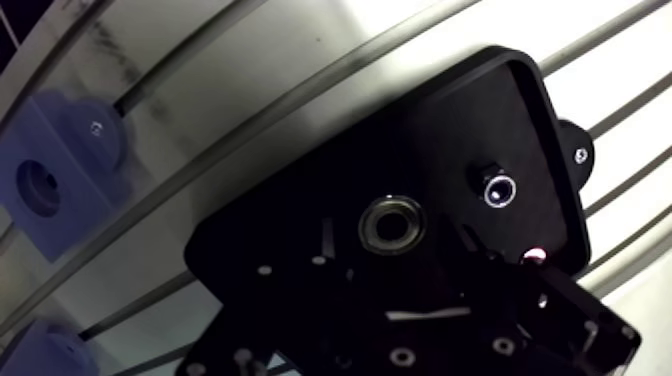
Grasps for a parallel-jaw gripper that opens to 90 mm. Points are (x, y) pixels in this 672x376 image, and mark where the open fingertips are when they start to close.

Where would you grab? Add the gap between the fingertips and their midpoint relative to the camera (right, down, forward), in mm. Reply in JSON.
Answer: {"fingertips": [[520, 146], [555, 75]], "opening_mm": 41, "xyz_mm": [107, -40, 165]}

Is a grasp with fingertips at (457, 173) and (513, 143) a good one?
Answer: No

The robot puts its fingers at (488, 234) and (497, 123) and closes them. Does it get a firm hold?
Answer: Yes

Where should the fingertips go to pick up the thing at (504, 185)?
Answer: [[466, 211], [517, 154]]

